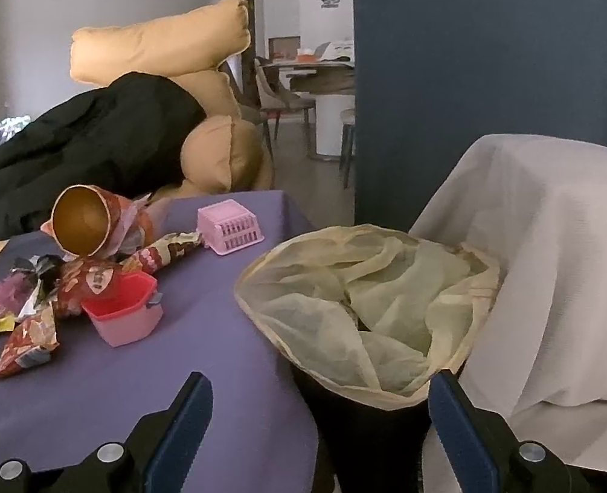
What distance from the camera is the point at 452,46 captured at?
0.396m

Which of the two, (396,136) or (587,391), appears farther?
(396,136)

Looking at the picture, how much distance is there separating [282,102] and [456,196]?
3.125 meters

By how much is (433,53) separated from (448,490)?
471mm

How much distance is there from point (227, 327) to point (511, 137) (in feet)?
1.162

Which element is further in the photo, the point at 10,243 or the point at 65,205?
the point at 10,243

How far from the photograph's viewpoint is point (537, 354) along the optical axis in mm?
221

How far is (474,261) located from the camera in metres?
0.360

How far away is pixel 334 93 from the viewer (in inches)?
105.81

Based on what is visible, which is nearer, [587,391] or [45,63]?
[587,391]

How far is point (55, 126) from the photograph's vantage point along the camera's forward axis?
78.4cm

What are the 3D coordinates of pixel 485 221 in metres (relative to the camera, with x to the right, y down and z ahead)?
(0.196, -0.031, 0.370)

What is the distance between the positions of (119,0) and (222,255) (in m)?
3.262

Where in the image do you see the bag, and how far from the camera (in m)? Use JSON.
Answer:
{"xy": [368, 312], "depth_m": 0.345}

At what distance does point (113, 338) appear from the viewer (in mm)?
264

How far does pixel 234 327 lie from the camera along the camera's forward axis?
281mm

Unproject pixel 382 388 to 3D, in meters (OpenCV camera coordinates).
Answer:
(0.056, 0.100, 0.247)

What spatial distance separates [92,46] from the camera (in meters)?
0.992
